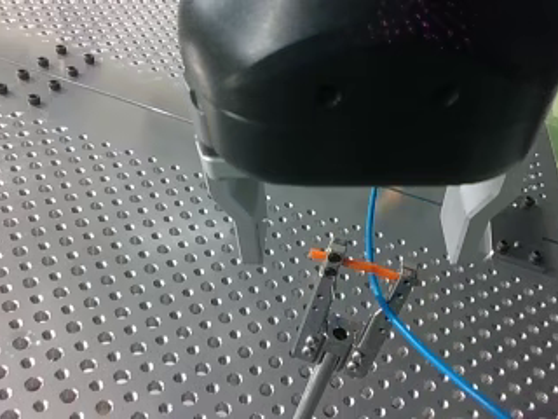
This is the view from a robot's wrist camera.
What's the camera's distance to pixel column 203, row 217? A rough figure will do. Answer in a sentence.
I'd say 16 in.
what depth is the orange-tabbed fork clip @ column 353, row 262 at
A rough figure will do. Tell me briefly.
7 in or so.
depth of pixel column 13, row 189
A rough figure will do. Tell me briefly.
About 16 in.
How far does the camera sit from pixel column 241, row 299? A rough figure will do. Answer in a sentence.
The camera is 14 in from pixel column 241, row 299.
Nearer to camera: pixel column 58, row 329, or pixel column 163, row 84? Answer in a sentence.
That's pixel column 58, row 329.
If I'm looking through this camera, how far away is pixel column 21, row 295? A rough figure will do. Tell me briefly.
About 13 in.
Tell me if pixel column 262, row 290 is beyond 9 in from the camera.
yes
